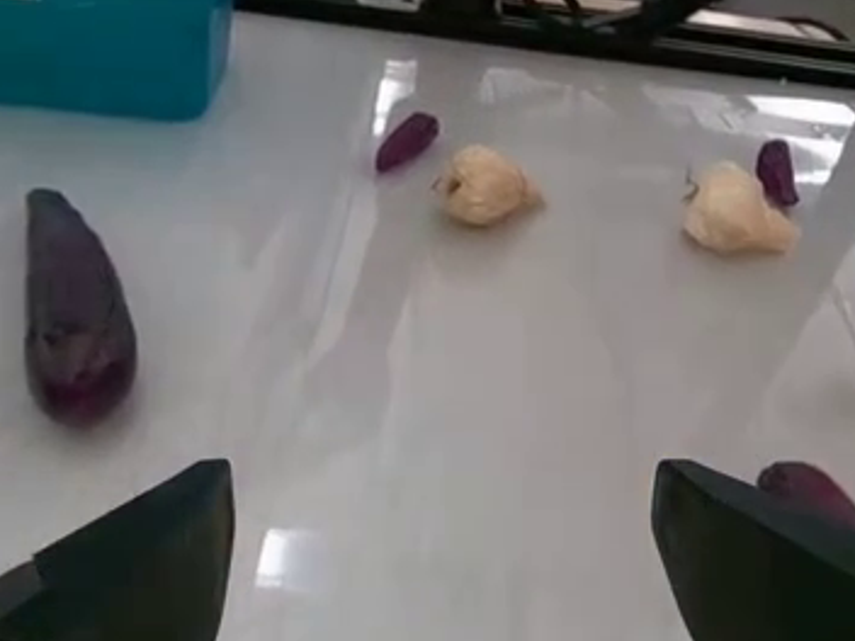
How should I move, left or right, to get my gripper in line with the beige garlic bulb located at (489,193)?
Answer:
right
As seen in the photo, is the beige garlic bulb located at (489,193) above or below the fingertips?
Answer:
above
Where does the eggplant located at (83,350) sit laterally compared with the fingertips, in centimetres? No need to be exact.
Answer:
left by 12
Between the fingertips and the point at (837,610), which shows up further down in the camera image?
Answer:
the point at (837,610)
